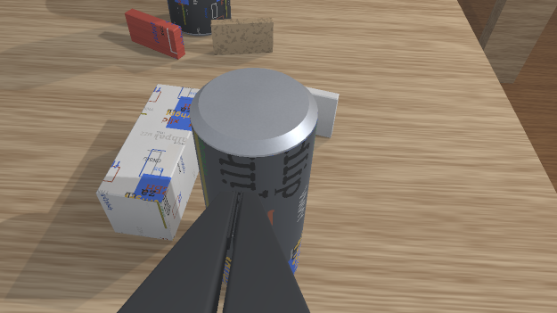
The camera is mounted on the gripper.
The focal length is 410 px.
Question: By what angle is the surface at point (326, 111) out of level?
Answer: 90 degrees

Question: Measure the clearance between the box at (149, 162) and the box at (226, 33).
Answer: 107 mm

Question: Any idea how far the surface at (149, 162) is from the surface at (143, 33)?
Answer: 203 mm

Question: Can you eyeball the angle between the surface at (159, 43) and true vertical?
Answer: 0 degrees

